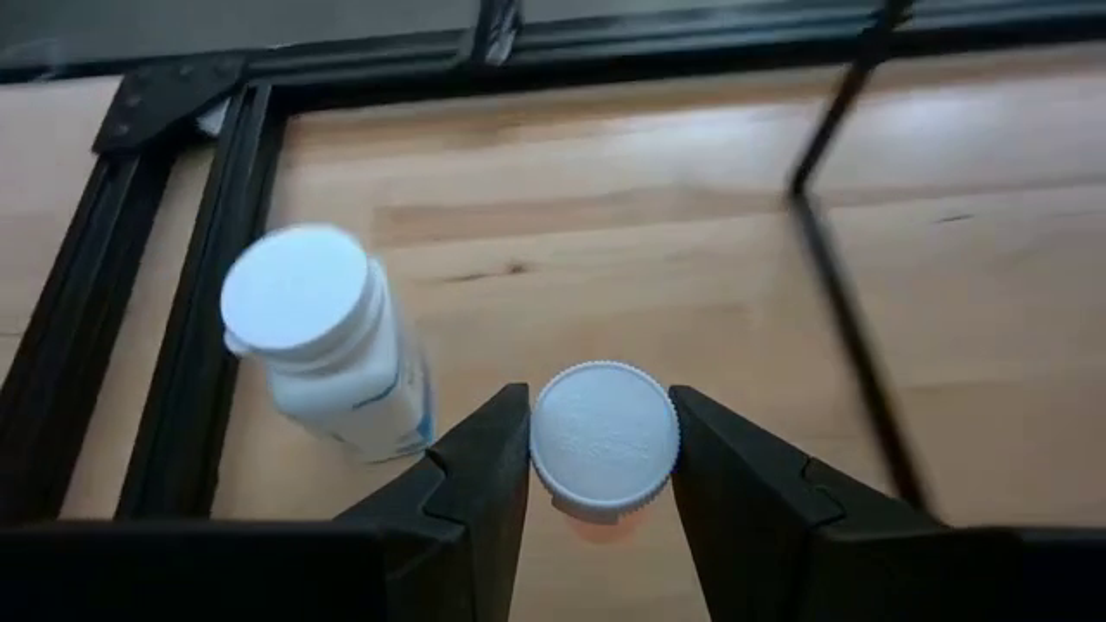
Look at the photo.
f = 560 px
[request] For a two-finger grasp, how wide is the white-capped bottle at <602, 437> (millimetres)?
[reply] Something like 27mm.
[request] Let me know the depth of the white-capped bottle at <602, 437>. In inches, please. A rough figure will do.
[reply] Looks like 4in.
